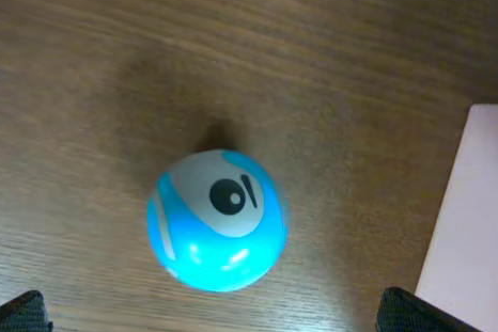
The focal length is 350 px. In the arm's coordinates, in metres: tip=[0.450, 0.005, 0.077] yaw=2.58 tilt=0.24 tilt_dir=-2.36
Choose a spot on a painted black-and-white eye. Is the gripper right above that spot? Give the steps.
Painted black-and-white eye: pixel (219, 190)
Going straight down, the gripper lands at: (209, 260)
Offset right in the image ~ 0.003 m
Offset up in the image ~ 0.025 m
Image right, in the arm's axes = (cos(yaw), sin(yaw)) = (cos(2.58), sin(2.58)) = (-0.846, 0.533)
Image up, in the arm's axes = (-sin(yaw), cos(yaw)) = (-0.533, -0.846)
Move = offset right * image right + offset up * image up = 0.003 * (-0.846, 0.533) + 0.025 * (-0.533, -0.846) = (-0.016, -0.020) m
Target = tip + move = (0.450, 0.005) + (-0.016, -0.020) = (0.434, -0.015) m
Length of the move = sqrt((-0.016)**2 + (-0.020)**2) = 0.026 m
Lined up (within 0.02 m)? 0.026 >= 0.02, so no
